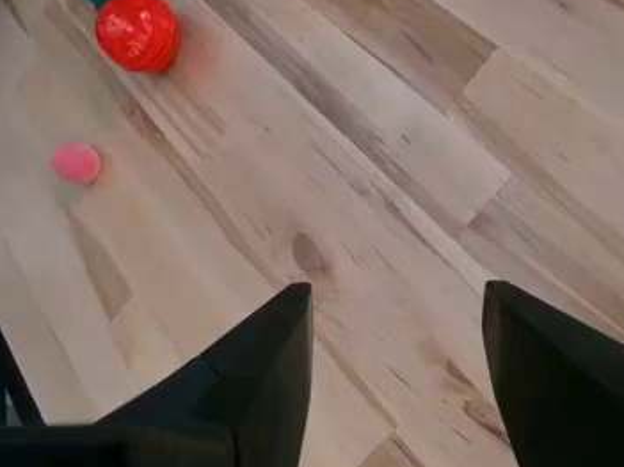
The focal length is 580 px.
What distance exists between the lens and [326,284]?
1.042 feet

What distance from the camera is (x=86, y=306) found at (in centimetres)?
43.1

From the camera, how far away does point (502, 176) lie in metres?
0.27

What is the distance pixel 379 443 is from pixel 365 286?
0.257ft

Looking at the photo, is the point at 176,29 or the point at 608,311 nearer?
the point at 608,311

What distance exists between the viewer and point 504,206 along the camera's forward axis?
10.47 inches

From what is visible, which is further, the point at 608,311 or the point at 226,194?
the point at 226,194

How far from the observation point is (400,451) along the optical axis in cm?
28.5

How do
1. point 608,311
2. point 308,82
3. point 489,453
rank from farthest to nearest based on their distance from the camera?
1. point 308,82
2. point 489,453
3. point 608,311

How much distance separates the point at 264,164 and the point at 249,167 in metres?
0.01

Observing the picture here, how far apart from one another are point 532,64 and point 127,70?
26.9 centimetres

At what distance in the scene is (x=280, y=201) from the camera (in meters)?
0.34

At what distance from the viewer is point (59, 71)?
1.566 ft

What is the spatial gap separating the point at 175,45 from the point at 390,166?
7.39 inches

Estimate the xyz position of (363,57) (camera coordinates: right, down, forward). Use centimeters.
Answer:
(2.9, -9.9, 31.7)

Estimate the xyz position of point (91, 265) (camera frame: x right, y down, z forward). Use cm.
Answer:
(-16.0, 2.3, 43.2)

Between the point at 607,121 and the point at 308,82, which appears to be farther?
the point at 308,82

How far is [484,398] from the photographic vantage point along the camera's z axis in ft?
0.87

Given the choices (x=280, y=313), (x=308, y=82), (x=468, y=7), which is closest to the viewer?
(x=280, y=313)

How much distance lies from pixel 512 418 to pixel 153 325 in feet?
1.09

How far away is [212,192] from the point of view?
0.37 m

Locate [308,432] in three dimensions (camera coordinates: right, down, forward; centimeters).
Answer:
(-0.1, 10.7, 31.7)

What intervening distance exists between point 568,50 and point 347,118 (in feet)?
0.39
